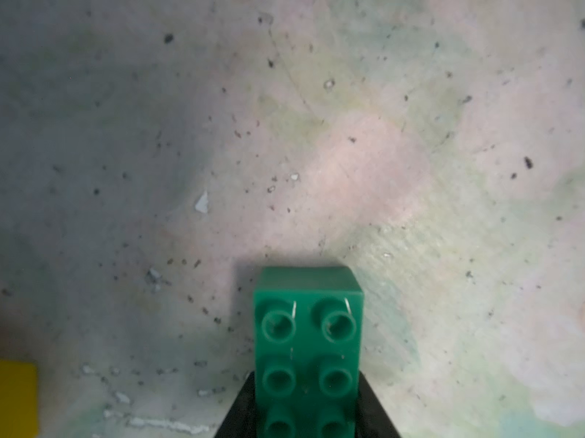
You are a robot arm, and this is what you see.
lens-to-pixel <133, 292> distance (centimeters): 9
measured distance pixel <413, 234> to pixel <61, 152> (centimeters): 11
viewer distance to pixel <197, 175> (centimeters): 8
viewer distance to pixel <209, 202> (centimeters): 8
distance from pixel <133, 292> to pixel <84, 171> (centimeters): 4
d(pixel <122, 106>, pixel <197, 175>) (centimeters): 3
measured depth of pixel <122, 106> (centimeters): 8
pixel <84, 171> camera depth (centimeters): 8
